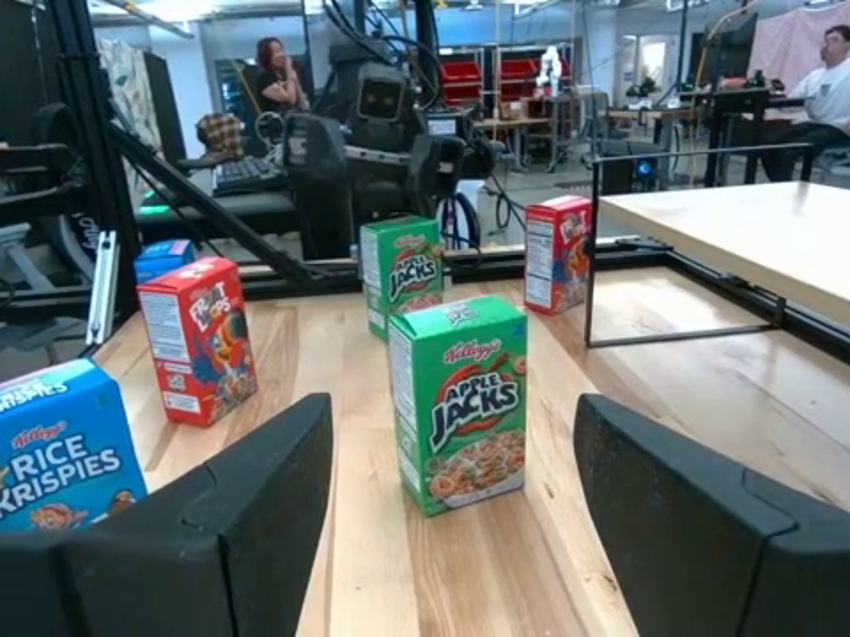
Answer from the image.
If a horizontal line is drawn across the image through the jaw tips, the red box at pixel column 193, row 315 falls above it.
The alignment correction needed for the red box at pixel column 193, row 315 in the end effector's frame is 17.3 centimeters left and 9.3 centimeters down.
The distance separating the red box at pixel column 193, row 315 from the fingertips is 37.4 centimeters.
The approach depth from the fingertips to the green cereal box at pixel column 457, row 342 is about 19.7 centimeters.
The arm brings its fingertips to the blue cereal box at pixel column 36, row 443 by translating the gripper 18.2 centimeters left, 9.0 centimeters down and 13.2 centimeters forward.
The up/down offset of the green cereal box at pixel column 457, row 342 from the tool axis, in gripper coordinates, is 6.5 centimeters down.
